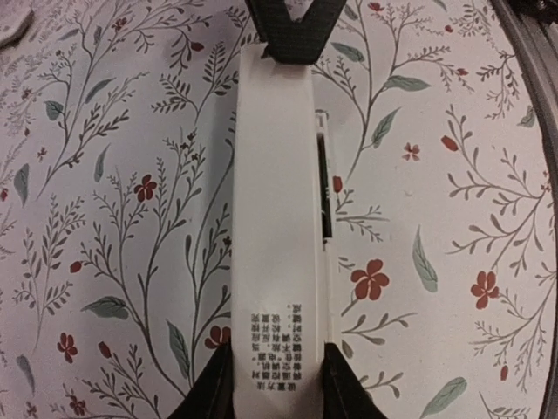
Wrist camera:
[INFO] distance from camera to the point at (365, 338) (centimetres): 12.1
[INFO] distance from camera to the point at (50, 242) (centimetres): 14.6
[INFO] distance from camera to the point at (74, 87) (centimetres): 17.9
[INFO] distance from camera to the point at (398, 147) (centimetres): 14.4
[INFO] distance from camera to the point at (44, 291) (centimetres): 13.8
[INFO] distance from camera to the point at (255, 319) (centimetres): 8.4
